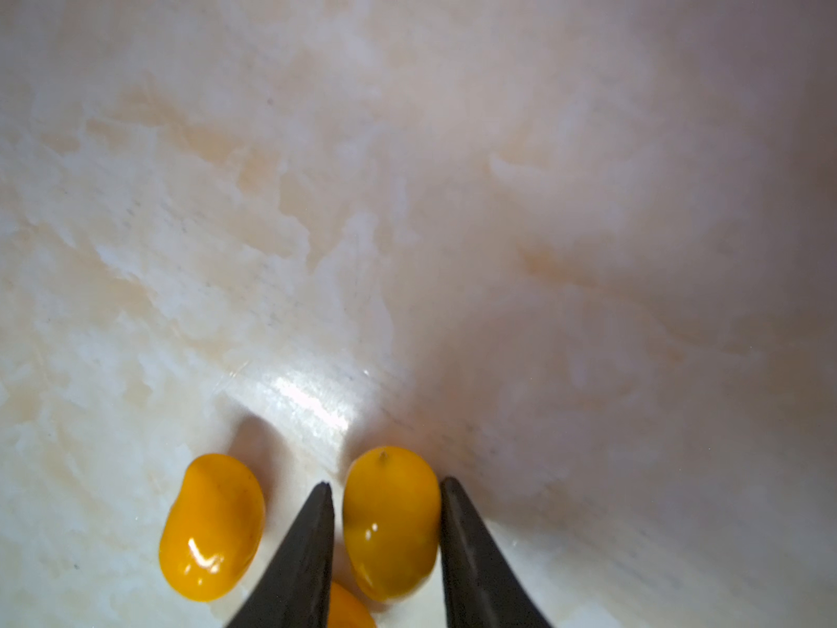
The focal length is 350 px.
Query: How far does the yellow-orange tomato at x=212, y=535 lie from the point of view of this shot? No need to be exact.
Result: 4 in
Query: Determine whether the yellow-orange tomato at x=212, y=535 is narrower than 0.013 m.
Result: nope
